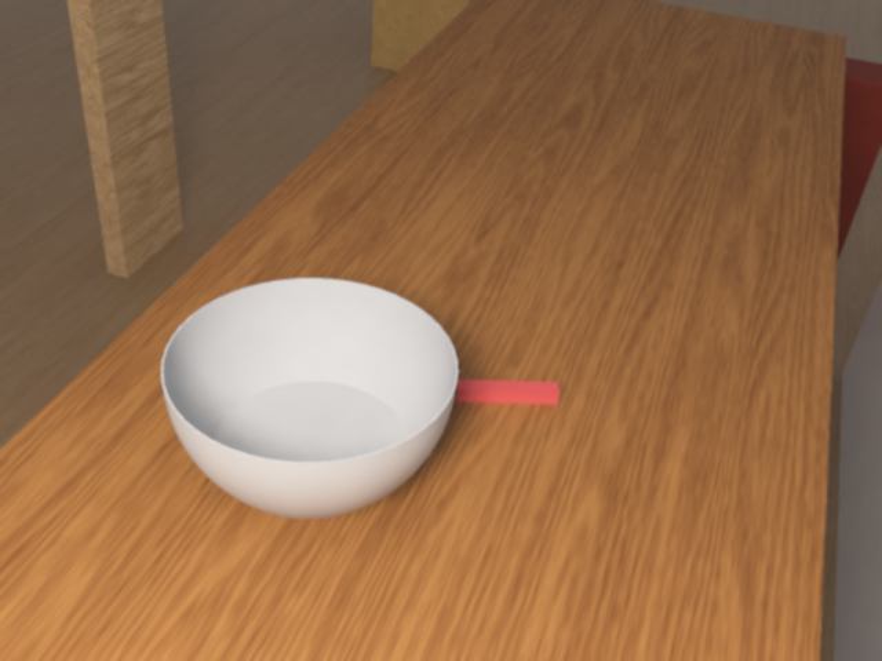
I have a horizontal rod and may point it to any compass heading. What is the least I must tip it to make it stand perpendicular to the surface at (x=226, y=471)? approximately 10°
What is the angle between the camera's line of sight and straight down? approximately 53°
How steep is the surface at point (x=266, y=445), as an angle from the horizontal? approximately 0°
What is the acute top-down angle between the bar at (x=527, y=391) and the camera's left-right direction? approximately 3°
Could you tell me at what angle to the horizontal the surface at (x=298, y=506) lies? approximately 67°
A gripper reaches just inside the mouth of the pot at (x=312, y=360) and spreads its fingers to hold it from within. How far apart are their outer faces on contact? approximately 9 in
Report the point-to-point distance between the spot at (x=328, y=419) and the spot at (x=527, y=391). approximately 7 in
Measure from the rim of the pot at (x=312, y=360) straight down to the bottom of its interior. approximately 4 in
